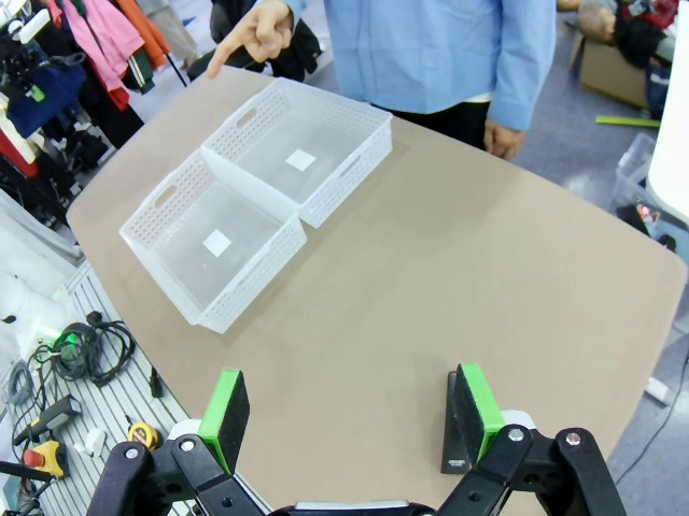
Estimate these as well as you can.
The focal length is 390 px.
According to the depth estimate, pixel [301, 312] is 53.6 cm from the camera.
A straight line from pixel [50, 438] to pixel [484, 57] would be 120.2 cm long.
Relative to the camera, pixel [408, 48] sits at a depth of 56.0 cm.
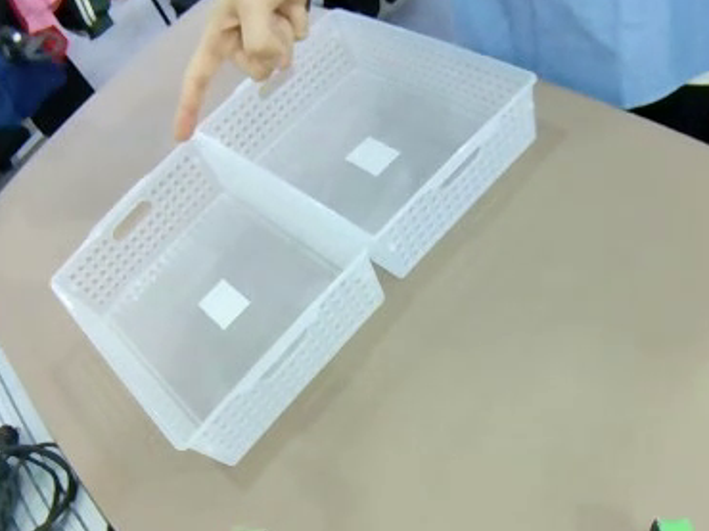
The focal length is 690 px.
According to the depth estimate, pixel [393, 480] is 49.7 cm from the camera.
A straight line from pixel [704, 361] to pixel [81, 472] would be 55.7 cm long.
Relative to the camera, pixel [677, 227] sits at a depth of 52.7 cm.
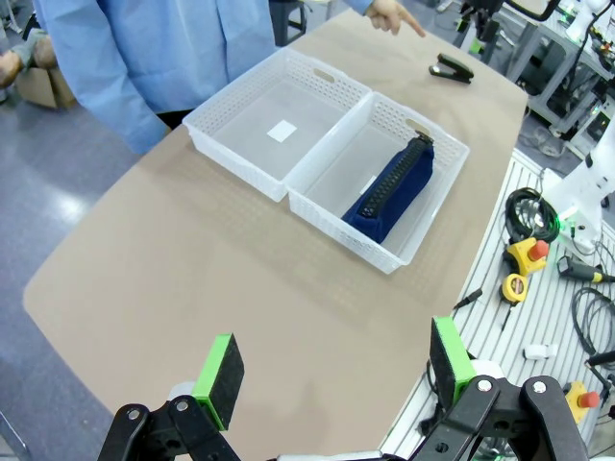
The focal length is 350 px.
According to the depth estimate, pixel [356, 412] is 44.5 cm from the camera.
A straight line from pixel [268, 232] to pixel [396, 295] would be 22.4 cm long.
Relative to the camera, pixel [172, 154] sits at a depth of 59.5 cm.
